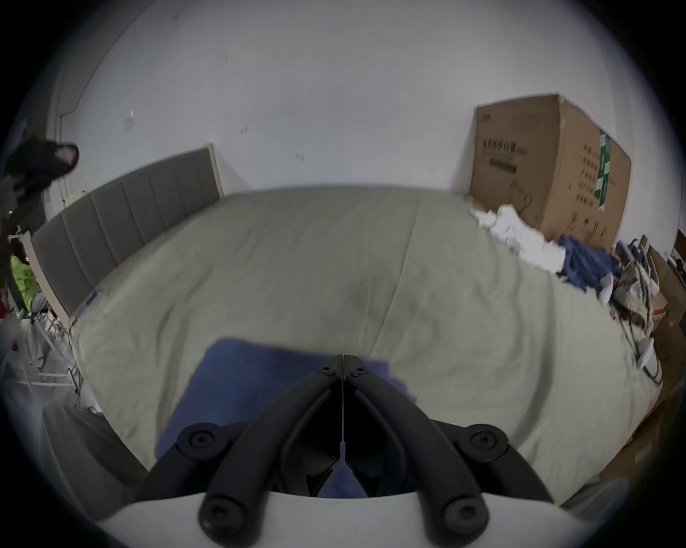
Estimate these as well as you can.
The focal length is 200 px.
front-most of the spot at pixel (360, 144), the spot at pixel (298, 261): The spot at pixel (298, 261)
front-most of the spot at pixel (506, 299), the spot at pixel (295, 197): The spot at pixel (506, 299)
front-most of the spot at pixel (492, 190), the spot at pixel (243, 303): The spot at pixel (243, 303)
